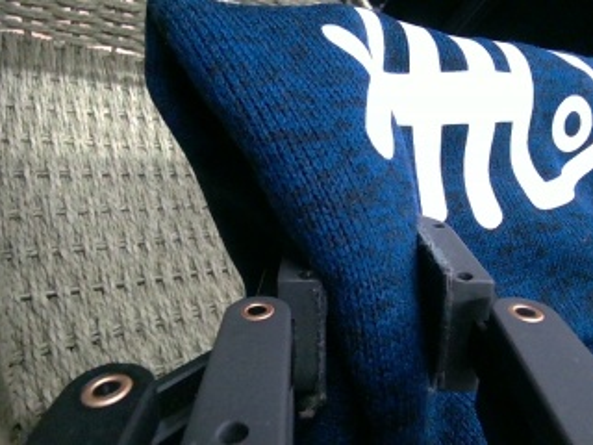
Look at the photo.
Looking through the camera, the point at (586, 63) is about 16.2 cm away.
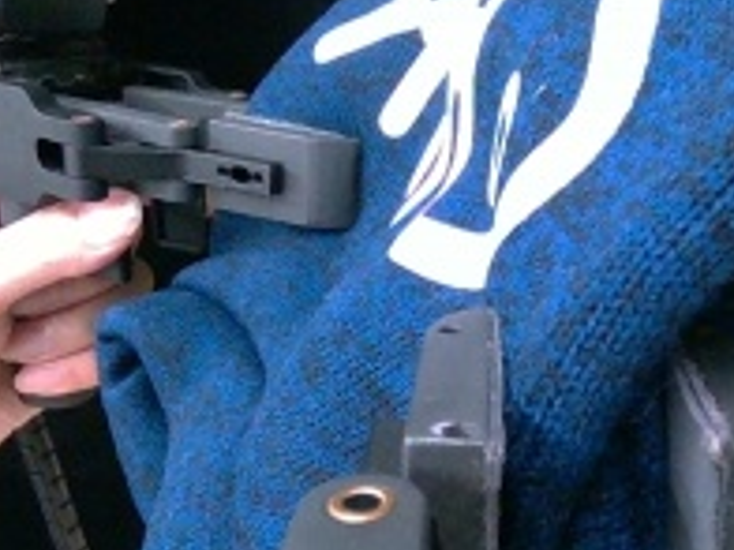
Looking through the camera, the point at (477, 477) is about 6.8 cm away.
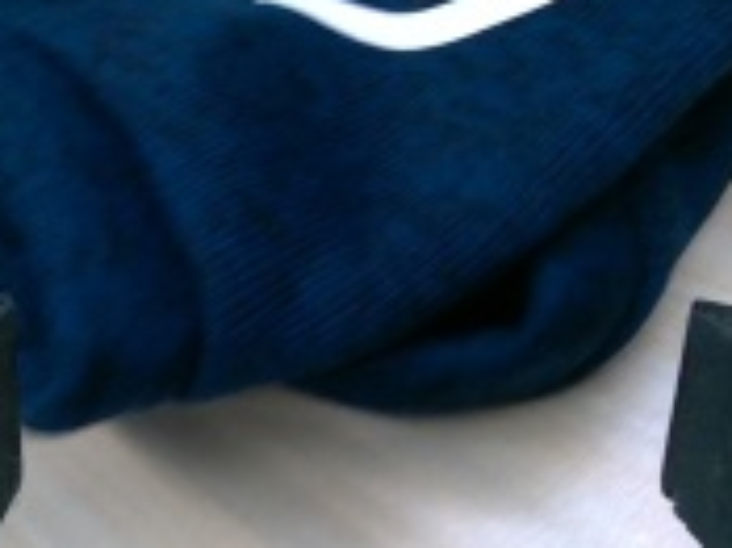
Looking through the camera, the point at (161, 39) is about 17.3 cm away.
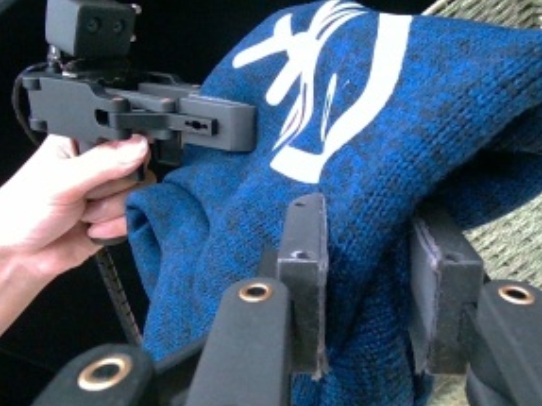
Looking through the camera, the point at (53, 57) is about 23.8 cm away.
